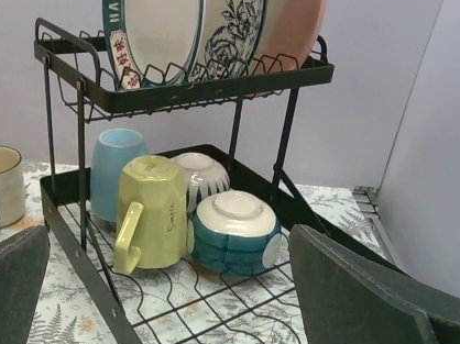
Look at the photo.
In the robot's view, is the yellow-green mug narrower than 0.03 m? Yes or no? -> no
Does the yellow-green mug have to shift right or left so it's in the horizontal middle of the photo? -> right
